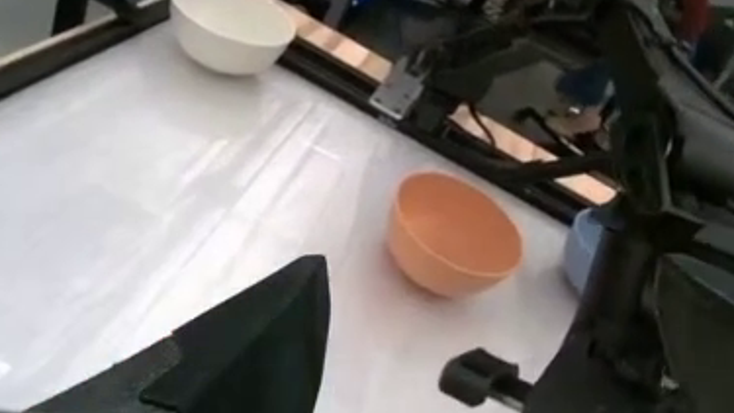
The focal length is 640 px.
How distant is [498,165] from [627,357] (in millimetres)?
591

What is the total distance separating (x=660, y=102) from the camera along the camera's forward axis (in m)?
0.351

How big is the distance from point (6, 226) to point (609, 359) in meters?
0.470

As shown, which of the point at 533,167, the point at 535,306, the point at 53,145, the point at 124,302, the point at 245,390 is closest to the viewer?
the point at 245,390

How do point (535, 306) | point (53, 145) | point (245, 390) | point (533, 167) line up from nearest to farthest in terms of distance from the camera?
point (245, 390)
point (53, 145)
point (535, 306)
point (533, 167)

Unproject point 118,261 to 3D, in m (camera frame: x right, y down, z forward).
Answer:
(-0.206, 0.045, 0.556)

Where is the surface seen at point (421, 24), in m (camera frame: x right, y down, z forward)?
(0.294, -0.961, 3.296)

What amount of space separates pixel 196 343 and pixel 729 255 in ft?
0.936

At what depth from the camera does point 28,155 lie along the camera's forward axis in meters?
0.602

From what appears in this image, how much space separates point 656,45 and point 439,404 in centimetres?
35.6

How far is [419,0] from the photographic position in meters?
3.368

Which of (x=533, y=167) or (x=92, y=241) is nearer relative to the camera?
(x=92, y=241)

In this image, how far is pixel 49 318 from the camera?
1.623 feet

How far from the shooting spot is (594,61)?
541 mm

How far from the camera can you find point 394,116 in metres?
0.907

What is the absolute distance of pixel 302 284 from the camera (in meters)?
0.094

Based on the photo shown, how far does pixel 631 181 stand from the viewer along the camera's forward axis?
1.138ft

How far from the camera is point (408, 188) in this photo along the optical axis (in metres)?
0.691

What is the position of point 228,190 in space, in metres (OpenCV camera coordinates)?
(-0.142, -0.017, 0.677)

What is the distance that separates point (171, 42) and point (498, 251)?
0.505m

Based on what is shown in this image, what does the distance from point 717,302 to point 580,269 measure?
67.7cm

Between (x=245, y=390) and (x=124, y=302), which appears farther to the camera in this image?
(x=124, y=302)

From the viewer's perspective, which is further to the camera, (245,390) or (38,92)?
(38,92)
